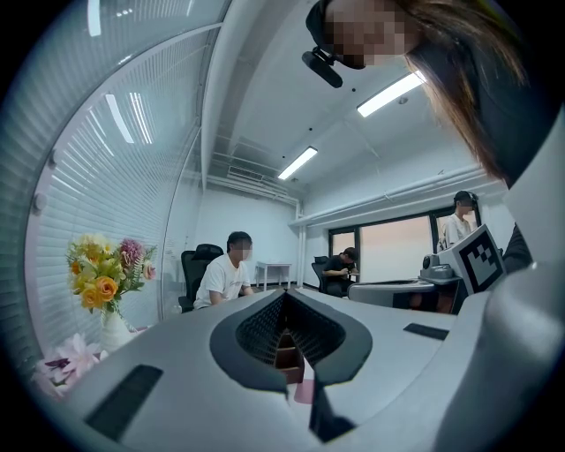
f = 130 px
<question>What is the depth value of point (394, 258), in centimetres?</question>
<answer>About 228.3 centimetres.</answer>
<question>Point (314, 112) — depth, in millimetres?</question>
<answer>It's 1845 millimetres away.</answer>
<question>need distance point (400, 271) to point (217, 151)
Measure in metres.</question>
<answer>Best guess: 4.874 metres.</answer>
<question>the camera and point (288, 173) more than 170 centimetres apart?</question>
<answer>yes</answer>
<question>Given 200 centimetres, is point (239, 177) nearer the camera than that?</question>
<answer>no</answer>
